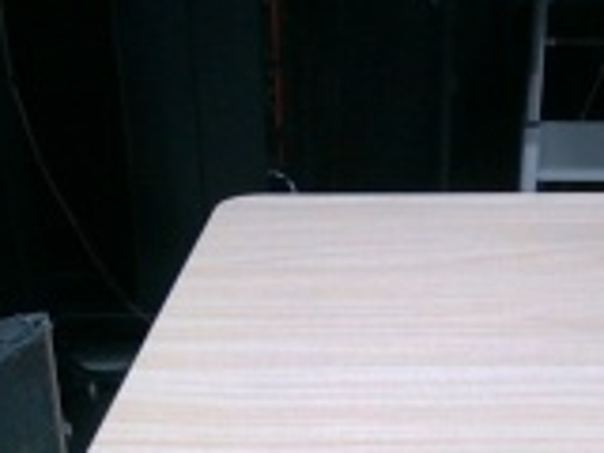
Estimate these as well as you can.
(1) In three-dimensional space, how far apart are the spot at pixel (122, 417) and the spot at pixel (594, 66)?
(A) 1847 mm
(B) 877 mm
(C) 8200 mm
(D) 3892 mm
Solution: A
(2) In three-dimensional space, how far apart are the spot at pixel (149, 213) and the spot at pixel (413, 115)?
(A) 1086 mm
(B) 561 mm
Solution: B
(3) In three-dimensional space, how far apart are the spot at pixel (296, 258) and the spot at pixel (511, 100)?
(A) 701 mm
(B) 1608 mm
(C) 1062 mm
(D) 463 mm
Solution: B
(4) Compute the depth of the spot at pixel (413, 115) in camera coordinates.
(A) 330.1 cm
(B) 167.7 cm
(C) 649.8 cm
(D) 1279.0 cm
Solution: B
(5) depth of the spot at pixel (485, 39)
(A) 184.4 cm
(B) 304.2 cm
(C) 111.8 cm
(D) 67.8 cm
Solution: A
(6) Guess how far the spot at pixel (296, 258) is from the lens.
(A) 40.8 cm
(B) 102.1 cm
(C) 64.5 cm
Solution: A
